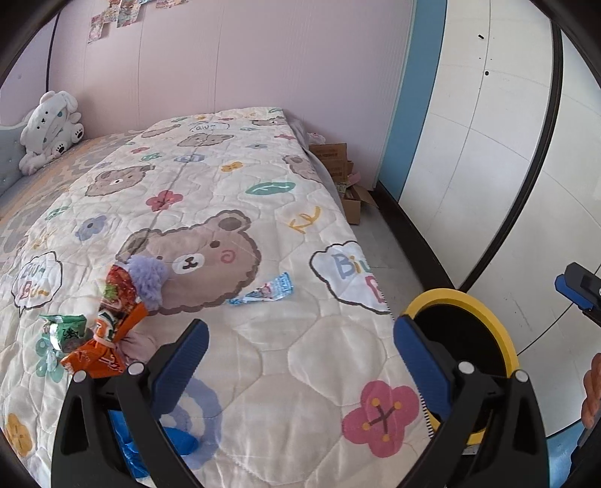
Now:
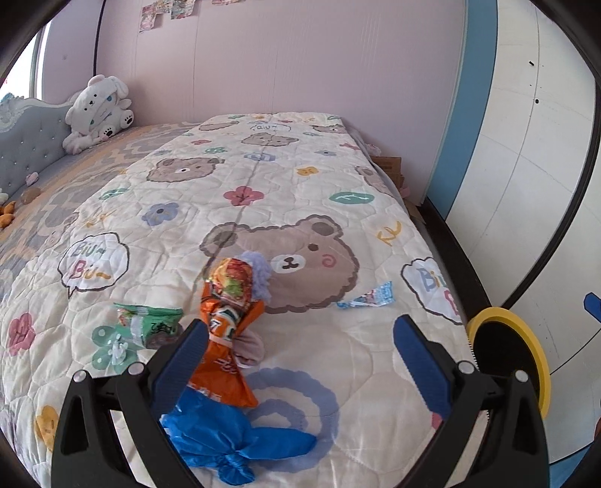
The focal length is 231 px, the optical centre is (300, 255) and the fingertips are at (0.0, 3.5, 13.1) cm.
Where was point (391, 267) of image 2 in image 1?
[299, 256]
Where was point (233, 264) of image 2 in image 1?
[111, 270]
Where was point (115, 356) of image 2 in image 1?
[49, 363]
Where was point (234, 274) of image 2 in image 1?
[110, 280]
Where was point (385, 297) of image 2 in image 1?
[283, 290]
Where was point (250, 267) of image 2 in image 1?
[125, 272]
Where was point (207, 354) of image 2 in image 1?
[90, 353]
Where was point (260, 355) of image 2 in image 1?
[145, 355]
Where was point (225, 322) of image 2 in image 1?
[104, 324]
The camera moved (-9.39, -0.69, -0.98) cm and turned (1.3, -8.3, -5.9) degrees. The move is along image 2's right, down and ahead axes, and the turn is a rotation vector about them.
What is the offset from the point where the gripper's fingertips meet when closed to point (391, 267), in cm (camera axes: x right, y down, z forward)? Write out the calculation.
Same point in image 1: (299, 256)
Lens distortion: too large to triangulate
Depth ≈ 33.5 cm
Right of the camera ≈ 14.0 cm
Down from the camera ≈ 1.8 cm
Offset = (right, down, depth) - fingertips = (14.0, 1.8, 33.5) - (0.0, 3.5, 13.1) = (14.0, -1.7, 20.4) cm
Would the fingertips close on that exact spot? no
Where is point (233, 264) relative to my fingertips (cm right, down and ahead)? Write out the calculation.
Same point in image 1: (111, 270)
Lens distortion: too large to triangulate
Depth ≈ 19.8 cm
Right of the camera ≈ -6.0 cm
Down from the camera ≈ 0.8 cm
Offset = (right, down, depth) - fingertips = (-6.0, 0.8, 19.8) - (0.0, 3.5, 13.1) = (-6.0, -2.7, 6.7) cm
Would the fingertips close on that exact spot? no
